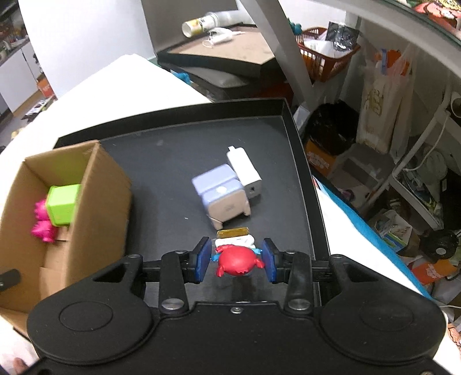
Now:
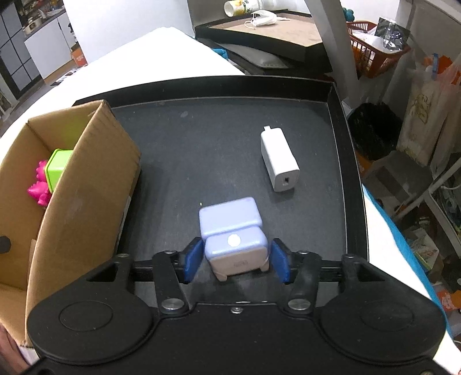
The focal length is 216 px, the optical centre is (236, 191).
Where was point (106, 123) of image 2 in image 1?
[102, 159]
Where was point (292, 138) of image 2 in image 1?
[253, 152]
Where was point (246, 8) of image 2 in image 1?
[203, 27]
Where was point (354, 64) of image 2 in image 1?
[306, 72]
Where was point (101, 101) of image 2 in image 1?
[96, 142]
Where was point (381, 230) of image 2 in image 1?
[338, 217]
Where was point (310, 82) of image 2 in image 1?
[264, 101]
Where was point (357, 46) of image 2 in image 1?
[308, 55]
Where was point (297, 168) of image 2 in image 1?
[259, 178]
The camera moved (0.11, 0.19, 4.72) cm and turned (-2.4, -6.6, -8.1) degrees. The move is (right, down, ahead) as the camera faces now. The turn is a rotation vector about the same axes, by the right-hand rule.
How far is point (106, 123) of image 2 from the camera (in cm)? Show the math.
Same point in image 1: (102, 159)
Lens distortion: too large to triangulate
Depth by eye ≈ 14.7 cm
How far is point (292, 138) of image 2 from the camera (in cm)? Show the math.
Same point in image 1: (253, 152)
Lens distortion: small
With the camera's turn undone = (253, 152) rotated by (2.4, 6.6, 8.1) degrees = (285, 146)
Shift in y = 146 - 138 = 8 px, too small to triangulate
Depth by eye ≈ 23.3 cm
